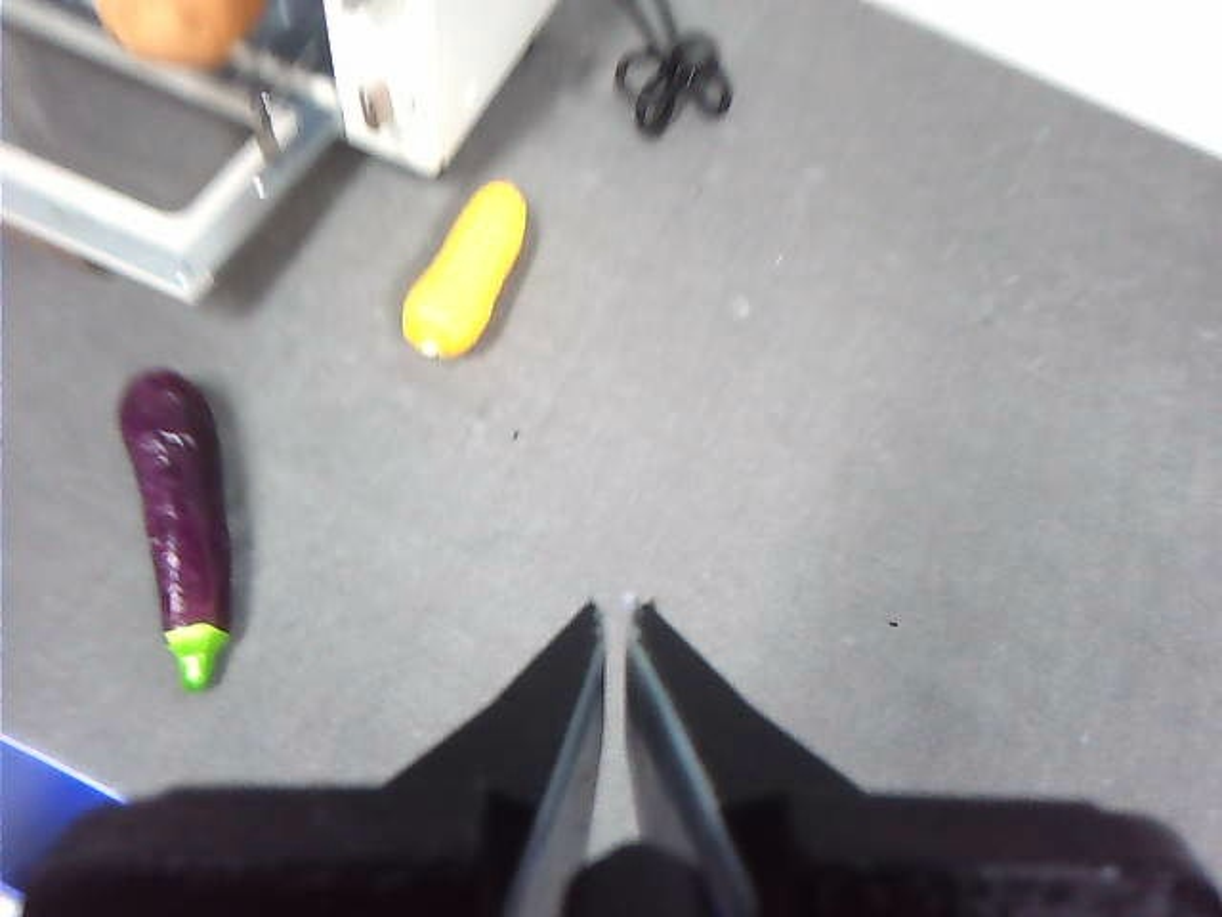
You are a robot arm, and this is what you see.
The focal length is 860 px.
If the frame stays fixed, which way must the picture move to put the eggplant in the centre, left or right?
right
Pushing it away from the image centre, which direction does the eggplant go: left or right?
left
